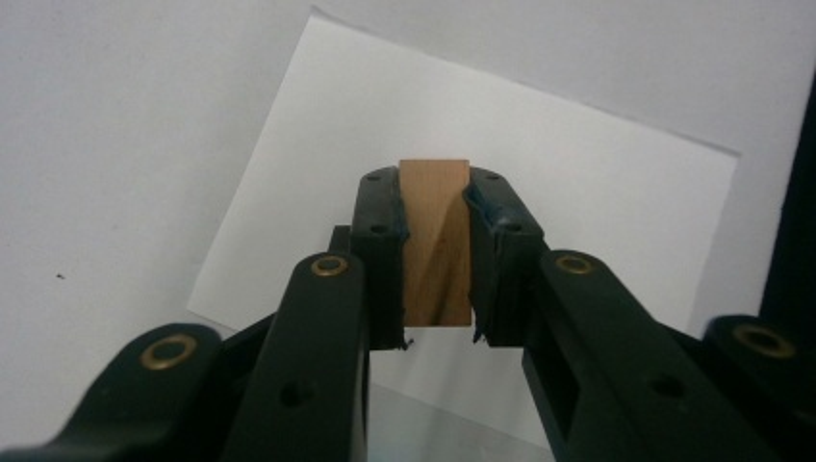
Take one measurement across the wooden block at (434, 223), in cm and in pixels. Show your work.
Real size ≈ 3.9 cm
Opposite edges: (433, 160), (436, 323)
Apparent size = √((436 - 433)² + (323 - 160)²) = 163 px
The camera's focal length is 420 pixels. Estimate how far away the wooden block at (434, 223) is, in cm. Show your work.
Depth = focal length × real size / apparent size = 420 × 3.9 / 163 = 10.0 cm
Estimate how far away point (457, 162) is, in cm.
9.9
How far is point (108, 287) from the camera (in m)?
0.133
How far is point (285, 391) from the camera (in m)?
0.053
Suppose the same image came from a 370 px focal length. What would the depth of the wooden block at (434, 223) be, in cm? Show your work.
Depth = focal length × real size / apparent size = 370 × 3.9 / 163 = 8.9 cm
